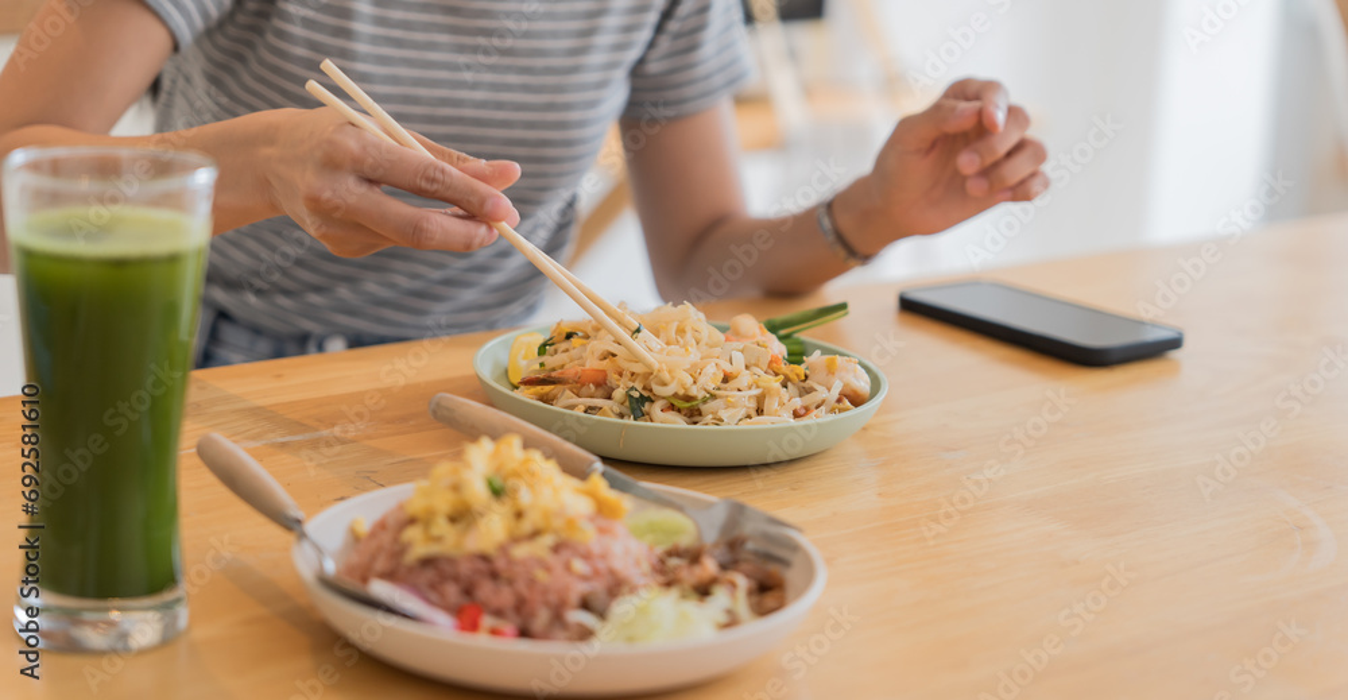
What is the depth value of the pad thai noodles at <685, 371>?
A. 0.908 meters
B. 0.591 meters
A
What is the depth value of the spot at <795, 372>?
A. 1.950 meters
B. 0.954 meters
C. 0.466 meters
B
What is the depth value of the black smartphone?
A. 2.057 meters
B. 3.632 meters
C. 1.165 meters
C
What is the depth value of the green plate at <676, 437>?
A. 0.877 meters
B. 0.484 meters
A
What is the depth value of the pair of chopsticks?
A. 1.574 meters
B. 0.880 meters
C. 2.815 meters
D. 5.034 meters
B
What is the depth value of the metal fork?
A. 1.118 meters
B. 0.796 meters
B
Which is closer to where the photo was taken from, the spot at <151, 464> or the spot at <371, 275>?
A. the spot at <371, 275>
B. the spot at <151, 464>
B
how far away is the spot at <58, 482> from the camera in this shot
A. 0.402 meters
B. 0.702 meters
B
